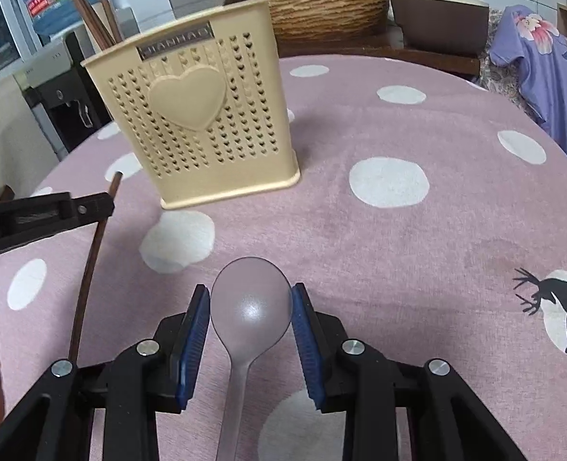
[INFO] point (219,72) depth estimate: 6.8 inches
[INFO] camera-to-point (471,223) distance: 7.5 inches
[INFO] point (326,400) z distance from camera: 2.7 inches
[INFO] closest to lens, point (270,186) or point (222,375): point (222,375)
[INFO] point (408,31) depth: 19.0 inches
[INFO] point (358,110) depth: 13.1 inches
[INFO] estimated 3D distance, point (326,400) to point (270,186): 7.9 inches
